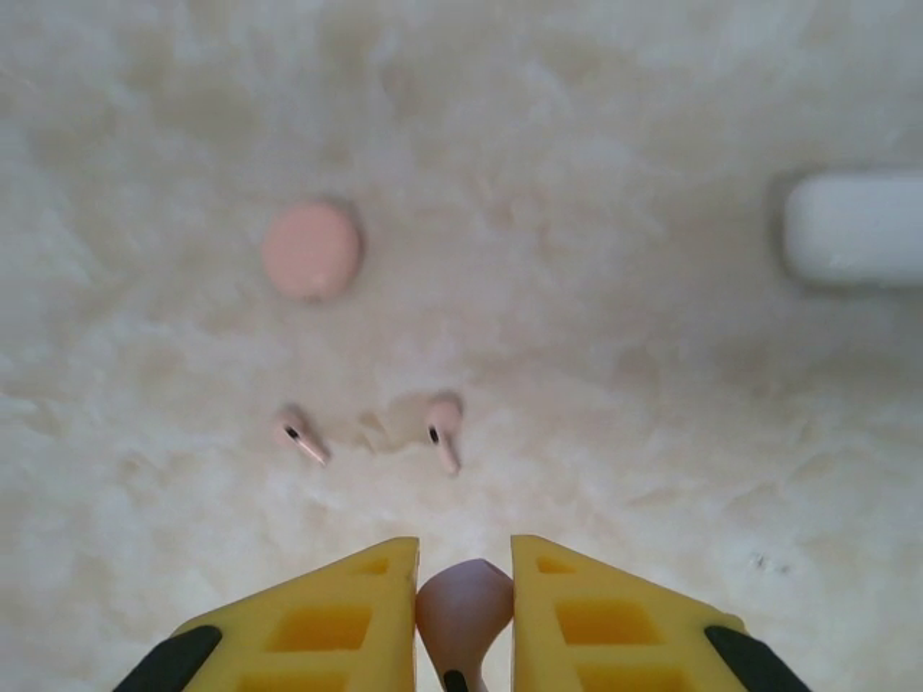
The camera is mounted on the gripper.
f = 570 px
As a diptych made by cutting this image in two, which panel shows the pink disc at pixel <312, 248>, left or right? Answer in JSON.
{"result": "left"}
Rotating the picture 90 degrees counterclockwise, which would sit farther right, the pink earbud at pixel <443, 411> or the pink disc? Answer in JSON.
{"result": "the pink earbud"}
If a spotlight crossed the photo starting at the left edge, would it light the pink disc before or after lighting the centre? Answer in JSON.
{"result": "before"}
